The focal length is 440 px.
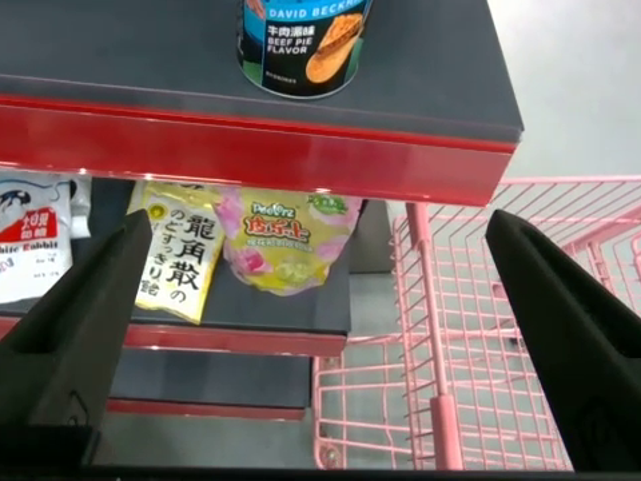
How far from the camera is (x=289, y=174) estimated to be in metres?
0.241

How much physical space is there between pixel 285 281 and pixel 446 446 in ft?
0.935

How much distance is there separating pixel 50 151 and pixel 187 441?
888mm

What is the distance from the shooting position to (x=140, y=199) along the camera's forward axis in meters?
0.618

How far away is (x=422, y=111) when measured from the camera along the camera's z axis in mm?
233

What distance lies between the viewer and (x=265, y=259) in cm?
55.4

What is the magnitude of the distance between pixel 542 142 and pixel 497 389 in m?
1.007

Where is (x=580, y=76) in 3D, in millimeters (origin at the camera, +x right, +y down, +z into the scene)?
(1018, -646, 1837)

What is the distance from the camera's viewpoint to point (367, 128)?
0.231 metres

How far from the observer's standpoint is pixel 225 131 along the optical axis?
0.222 metres

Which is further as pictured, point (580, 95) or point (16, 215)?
point (580, 95)

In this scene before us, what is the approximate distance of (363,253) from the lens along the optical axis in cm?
119.2

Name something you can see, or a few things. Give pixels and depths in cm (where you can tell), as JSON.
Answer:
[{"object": "snack bags", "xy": [19, 241], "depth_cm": 54.9}, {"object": "pink cart", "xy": [425, 333]}]

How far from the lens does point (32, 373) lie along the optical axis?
0.069 m

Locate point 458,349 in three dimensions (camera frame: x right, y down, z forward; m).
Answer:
(0.333, 0.266, 1.106)

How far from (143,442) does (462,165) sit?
0.955 m

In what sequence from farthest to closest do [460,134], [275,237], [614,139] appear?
[614,139] > [275,237] > [460,134]

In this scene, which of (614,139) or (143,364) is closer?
(143,364)
